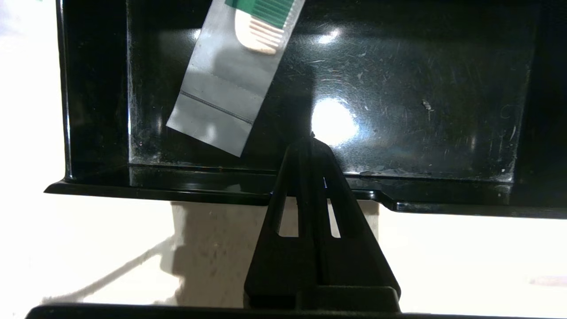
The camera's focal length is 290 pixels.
The depth of pixel (45, 206) is 16.2 cm.
In this image, the depth of pixel (548, 179) is roughly 12.4 cm.
Measured point to point, pixel (407, 156) and pixel (211, 169) are 9.9 cm apart.
